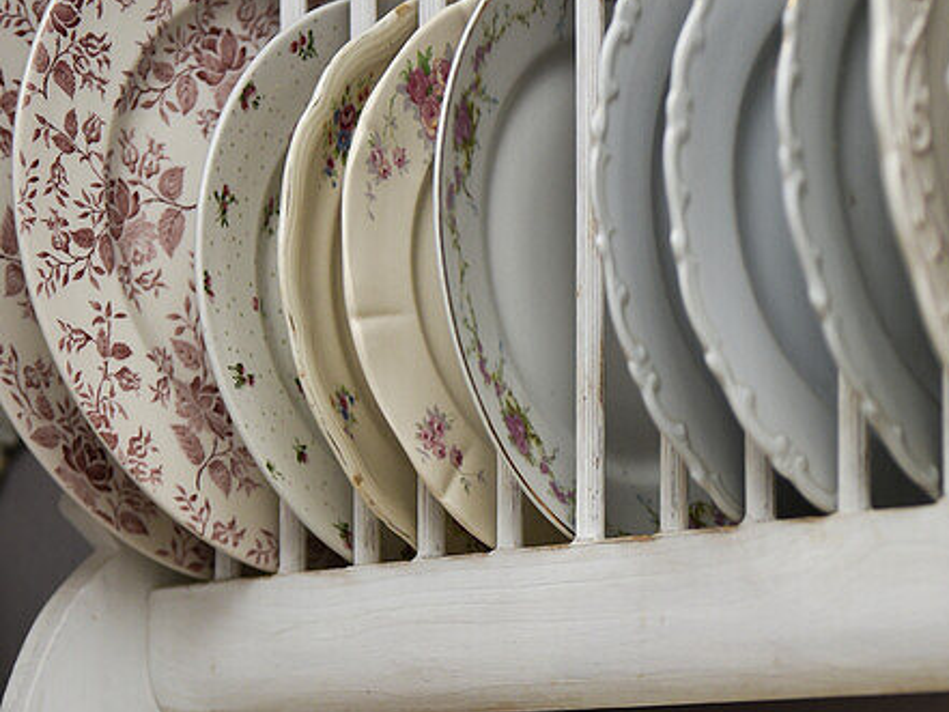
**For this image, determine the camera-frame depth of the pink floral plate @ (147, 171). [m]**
1.53 m.

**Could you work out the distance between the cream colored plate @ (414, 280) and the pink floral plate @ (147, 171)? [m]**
0.15 m.

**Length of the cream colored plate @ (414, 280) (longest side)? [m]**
0.22 m.

